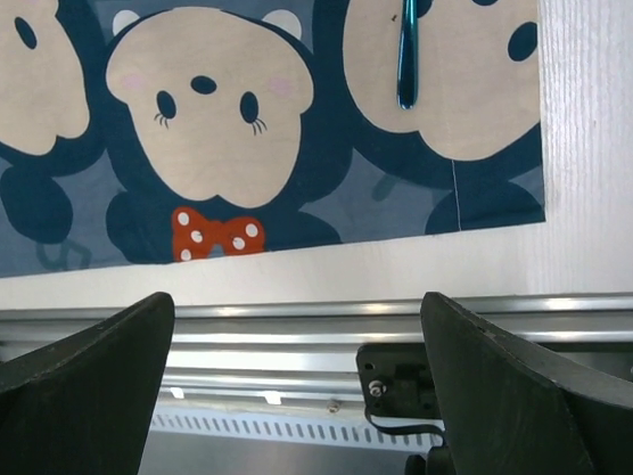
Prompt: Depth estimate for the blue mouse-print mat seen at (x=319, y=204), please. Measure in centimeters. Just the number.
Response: 30.1

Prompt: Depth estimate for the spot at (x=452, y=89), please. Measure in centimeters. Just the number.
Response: 24.8

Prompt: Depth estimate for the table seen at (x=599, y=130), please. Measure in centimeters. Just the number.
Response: 24.2

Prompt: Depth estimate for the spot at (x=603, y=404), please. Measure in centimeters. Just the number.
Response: 6.1

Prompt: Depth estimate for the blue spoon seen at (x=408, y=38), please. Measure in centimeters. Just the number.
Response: 24.1

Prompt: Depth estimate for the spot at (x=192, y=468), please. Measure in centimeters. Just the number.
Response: 49.1

